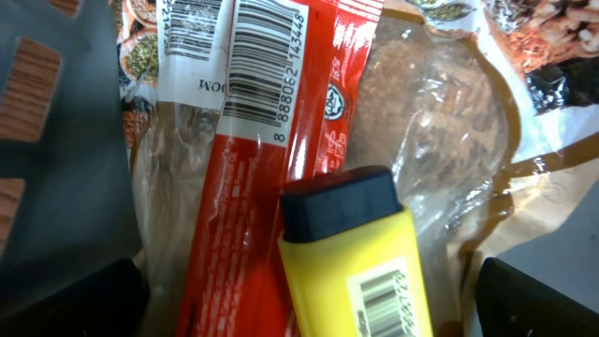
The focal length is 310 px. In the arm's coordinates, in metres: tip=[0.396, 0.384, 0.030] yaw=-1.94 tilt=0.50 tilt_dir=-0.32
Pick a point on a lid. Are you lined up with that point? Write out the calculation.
Lid: at (333, 202)
Spot straight below the gripper: (298, 277)
Gap right in the image ≈ 0.007 m
Gap up in the image ≈ 0.026 m
Image right, in the arm's axes = (cos(yaw), sin(yaw)) = (cos(-1.94), sin(-1.94)) = (-0.361, -0.933)
Image up, in the arm's axes = (-sin(yaw), cos(yaw)) = (0.933, -0.361)
Move = gap right * image right + gap up * image up = 0.007 * (-0.361, -0.933) + 0.026 * (0.933, -0.361) = (0.022, -0.016) m
New position = tip + move = (0.396, 0.384) + (0.022, -0.016) = (0.418, 0.368) m
Length of the move = sqrt(0.022^2 + (-0.016)^2) = 0.027 m
Lined up (within 0.02 m)? 0.027 >= 0.02, so no
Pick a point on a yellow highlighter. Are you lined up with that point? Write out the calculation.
Yellow highlighter: at (348, 247)
Spot straight below the gripper: (298, 277)
Gap right in the image ≈ 0.010 m
Gap up in the image ≈ 0.020 m
Image right, in the arm's axes = (cos(yaw), sin(yaw)) = (cos(-1.94), sin(-1.94)) = (-0.361, -0.933)
Image up, in the arm's axes = (-sin(yaw), cos(yaw)) = (0.933, -0.361)
Move = gap right * image right + gap up * image up = 0.010 * (-0.361, -0.933) + 0.020 * (0.933, -0.361) = (0.015, -0.017) m
New position = tip + move = (0.396, 0.384) + (0.015, -0.017) = (0.411, 0.367) m
Length of the move = sqrt(0.015^2 + (-0.017)^2) = 0.023 m
Lined up (within 0.02 m)? 0.023 >= 0.02, so no
